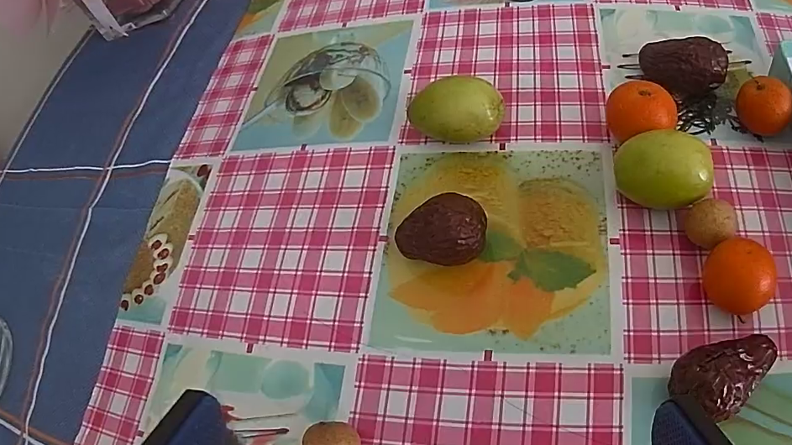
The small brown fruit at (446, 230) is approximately 1.6 inches in width.
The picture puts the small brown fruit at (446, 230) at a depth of 9.1 inches.
